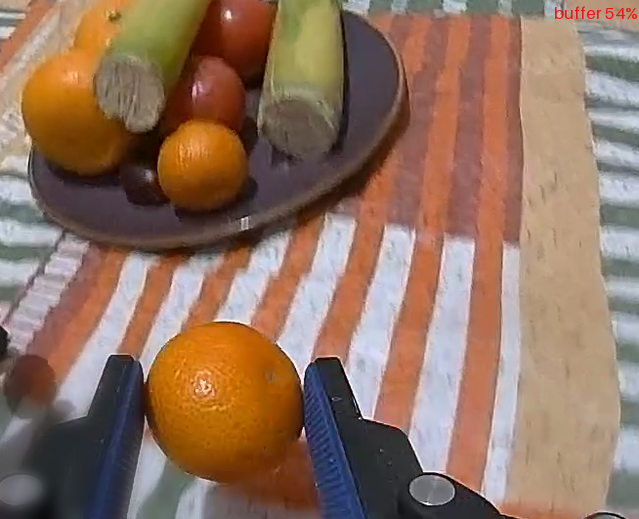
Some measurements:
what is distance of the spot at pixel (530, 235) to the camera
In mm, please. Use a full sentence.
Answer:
The depth at the spot at pixel (530, 235) is 230 mm.
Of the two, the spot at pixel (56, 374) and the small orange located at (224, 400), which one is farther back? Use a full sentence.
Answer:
Between the spot at pixel (56, 374) and the small orange located at (224, 400), the greater distance from the camera belongs to the spot at pixel (56, 374).
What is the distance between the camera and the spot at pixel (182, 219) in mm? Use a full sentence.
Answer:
From the viewpoint of this photo, the spot at pixel (182, 219) is 245 mm away.
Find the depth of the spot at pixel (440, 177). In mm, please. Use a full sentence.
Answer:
The spot at pixel (440, 177) has a depth from the camera of 245 mm.
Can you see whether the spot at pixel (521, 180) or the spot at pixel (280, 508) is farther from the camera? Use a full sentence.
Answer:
Between the spot at pixel (521, 180) and the spot at pixel (280, 508), the more distant from the lens is the spot at pixel (521, 180).
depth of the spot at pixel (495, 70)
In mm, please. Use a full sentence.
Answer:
Relative to the camera, the spot at pixel (495, 70) sits at a depth of 278 mm.
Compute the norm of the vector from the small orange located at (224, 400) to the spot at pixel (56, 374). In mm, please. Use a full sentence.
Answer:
Going straight from the small orange located at (224, 400) to the spot at pixel (56, 374) covers 118 mm.
